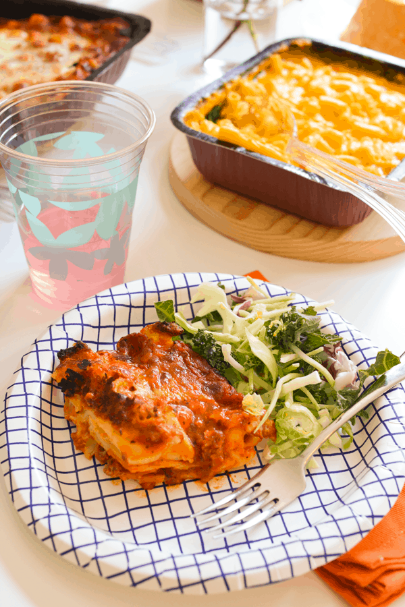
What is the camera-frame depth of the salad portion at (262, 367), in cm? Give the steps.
Edge pixels: (157, 301), (299, 454)
Physical span across the line of sight: about 11.8 cm
Span in the image = sqrt((299 - 157)^2 + (454 - 301)^2) = 209 px
Focal length: about 960 px
Depth = focal length * physical span / span in the image = 960 * 11.8 / 209 = 54.2 cm
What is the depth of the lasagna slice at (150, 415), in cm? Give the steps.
Edge pixels: (77, 341), (212, 477)
Physical span across the line of sight: about 10.1 cm
Span in the image = sqrt((212 - 77)^2 + (477 - 341)^2) = 192 px
Depth = focal length * physical span / span in the image = 960 * 10.1 / 192 = 50.5 cm
